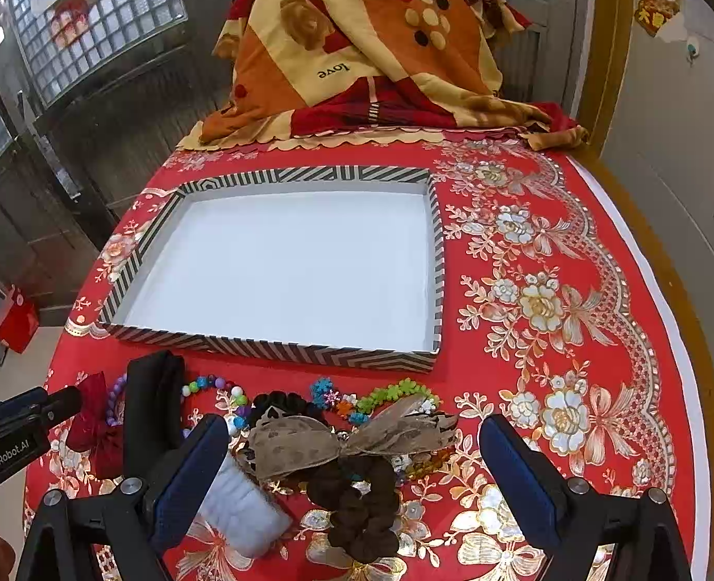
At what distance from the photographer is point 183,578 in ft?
0.456

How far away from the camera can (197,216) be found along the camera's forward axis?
38.3 centimetres

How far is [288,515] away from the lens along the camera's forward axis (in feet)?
0.580

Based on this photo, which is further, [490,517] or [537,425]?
[537,425]

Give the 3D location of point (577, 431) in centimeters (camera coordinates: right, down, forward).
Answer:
(17.6, 10.5, 19.0)

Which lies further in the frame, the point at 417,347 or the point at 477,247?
the point at 477,247

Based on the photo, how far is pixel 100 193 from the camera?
0.891m

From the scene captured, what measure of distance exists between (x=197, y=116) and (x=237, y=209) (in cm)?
59.7

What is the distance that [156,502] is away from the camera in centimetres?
5.5

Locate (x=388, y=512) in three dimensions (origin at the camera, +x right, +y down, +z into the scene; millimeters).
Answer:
(21, 136, 163)

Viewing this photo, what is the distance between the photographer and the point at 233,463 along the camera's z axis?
0.572 feet

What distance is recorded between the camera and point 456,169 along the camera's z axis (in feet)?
1.326

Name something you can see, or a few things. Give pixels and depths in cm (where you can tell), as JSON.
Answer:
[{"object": "striped tray", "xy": [268, 347], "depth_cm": 22.5}, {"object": "green flower bracelet", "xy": [392, 391]}, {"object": "tan bow", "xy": [351, 444], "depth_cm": 17.1}, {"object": "brown scrunchie", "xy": [361, 511], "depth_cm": 16.2}]

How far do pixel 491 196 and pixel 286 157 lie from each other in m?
0.299

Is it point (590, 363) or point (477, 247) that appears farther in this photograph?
point (477, 247)

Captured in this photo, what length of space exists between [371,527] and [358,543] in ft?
0.047

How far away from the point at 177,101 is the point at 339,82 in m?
0.509

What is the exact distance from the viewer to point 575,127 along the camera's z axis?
418mm
